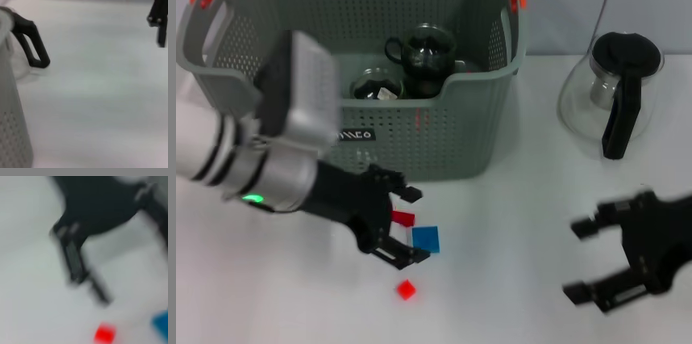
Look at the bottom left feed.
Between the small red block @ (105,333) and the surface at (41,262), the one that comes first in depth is the small red block @ (105,333).
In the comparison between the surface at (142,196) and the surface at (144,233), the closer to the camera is the surface at (142,196).
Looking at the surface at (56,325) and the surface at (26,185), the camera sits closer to the surface at (56,325).
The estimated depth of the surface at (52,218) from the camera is fifty-four centimetres.
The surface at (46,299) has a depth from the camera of forty-four centimetres.
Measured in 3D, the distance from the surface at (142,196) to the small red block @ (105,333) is thirteen centimetres.
